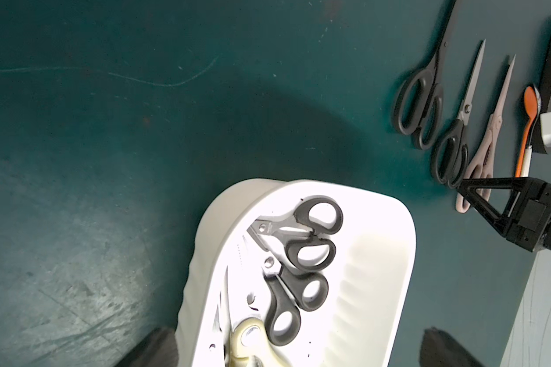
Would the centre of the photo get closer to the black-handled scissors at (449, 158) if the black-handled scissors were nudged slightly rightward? No
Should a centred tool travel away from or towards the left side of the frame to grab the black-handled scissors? Away from
